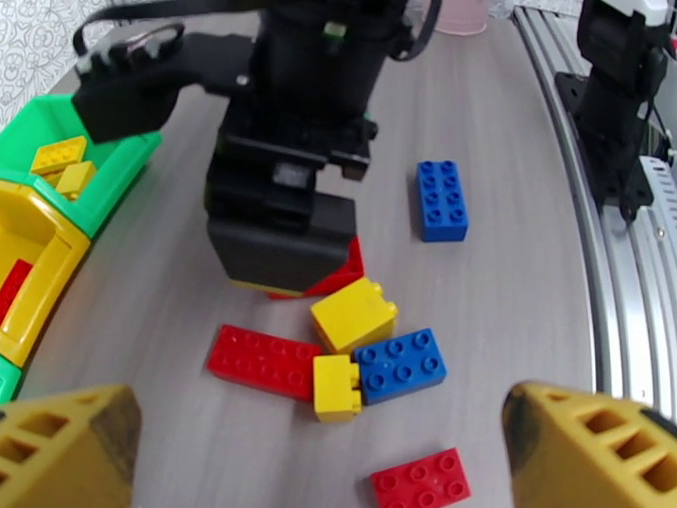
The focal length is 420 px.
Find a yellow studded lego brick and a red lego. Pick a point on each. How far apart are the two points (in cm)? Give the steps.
Yellow studded lego brick: at (352, 317), depth ≈ 23.0 cm
Red lego: at (427, 484), depth ≈ 17.4 cm
Difference across the image ≈ 9.0 cm
Depth difference = 23.0 − 17.4 = 5.6 cm
Distance = √(difference across the image² + depth difference²) = √(9.0² + 5.6²) = 10.6 cm
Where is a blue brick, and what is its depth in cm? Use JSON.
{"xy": [399, 366], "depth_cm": 21.7}
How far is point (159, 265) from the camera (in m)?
0.31
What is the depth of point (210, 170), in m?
0.16
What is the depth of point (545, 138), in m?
0.35
